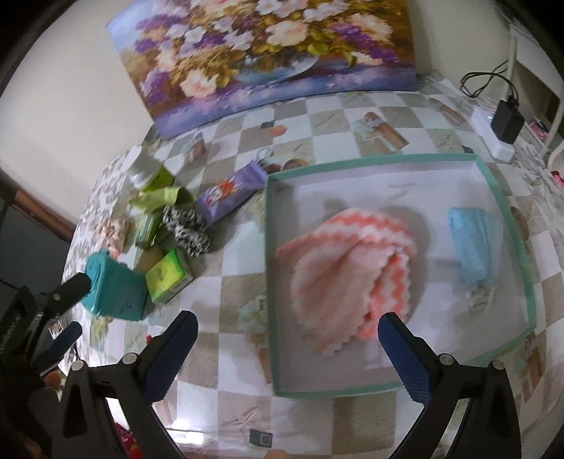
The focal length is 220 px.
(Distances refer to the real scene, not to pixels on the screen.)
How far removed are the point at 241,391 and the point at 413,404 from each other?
0.175 m

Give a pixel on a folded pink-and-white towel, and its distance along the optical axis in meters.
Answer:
[353, 268], 0.177 meters

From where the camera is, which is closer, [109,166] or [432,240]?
[432,240]

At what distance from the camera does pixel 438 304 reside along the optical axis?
17.0 centimetres

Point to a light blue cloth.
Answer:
[472,240]

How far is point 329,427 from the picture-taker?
0.496ft

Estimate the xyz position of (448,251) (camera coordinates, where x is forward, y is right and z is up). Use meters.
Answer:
(0.184, 0.173, -0.002)

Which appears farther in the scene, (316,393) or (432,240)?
(432,240)

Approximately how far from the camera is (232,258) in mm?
251

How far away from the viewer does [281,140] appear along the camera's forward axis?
30.7 centimetres

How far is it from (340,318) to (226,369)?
13.4 centimetres

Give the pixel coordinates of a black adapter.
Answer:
(508,120)

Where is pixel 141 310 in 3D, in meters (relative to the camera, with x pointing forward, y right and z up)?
(0.252, -0.207, -0.089)

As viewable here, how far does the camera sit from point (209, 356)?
8.32 inches

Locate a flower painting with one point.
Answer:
(268, 53)

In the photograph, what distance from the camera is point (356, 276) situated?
0.173 m

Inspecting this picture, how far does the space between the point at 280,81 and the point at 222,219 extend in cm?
29.7

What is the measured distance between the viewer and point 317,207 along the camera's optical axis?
0.243 meters

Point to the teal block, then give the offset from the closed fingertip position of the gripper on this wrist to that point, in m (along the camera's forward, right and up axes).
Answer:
(116, 286), offset (0.080, -0.214, -0.011)

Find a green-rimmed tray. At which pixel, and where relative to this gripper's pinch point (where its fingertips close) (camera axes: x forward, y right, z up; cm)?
[388,161], offset (9.1, 12.0, 14.0)

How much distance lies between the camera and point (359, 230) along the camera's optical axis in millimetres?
165

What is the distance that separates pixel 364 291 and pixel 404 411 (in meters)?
0.132
